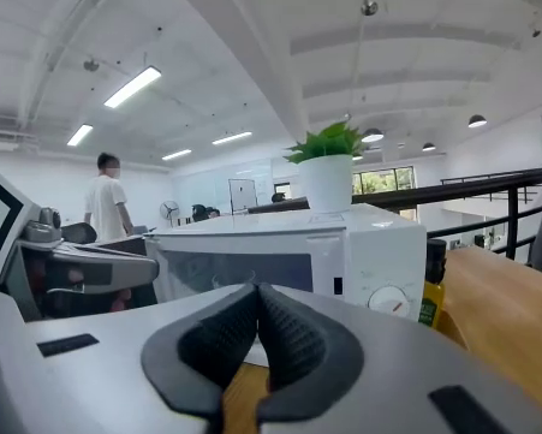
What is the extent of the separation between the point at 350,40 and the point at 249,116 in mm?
3357

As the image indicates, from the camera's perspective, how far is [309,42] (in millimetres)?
2373

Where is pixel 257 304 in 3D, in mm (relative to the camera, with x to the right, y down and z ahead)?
(-7, 52, 103)

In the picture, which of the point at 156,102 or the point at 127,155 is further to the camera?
the point at 127,155

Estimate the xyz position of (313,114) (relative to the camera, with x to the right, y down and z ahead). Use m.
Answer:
(1.302, -3.006, 4.853)

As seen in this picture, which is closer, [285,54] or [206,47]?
[206,47]

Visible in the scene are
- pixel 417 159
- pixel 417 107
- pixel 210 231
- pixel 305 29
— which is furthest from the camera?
pixel 417 159

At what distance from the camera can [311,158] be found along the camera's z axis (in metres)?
0.326

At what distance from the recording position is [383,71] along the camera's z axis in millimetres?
3044

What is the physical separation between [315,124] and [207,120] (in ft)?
11.185

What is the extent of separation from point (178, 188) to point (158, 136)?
194.3cm

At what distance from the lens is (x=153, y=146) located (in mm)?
5303

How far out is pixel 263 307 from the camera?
10.1 cm

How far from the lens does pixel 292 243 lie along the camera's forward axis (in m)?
0.229

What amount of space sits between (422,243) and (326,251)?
0.347ft

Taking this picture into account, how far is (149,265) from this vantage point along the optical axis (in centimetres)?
15.5

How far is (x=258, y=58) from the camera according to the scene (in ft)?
3.735

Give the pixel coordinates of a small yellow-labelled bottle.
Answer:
(432,293)
